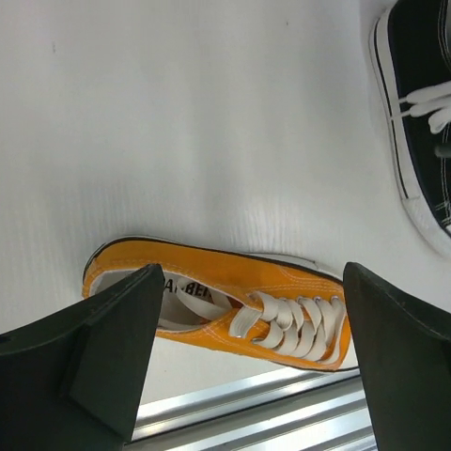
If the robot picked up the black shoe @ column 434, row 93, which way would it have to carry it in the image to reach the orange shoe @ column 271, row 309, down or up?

down

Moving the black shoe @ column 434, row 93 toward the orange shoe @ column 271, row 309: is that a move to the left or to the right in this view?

left

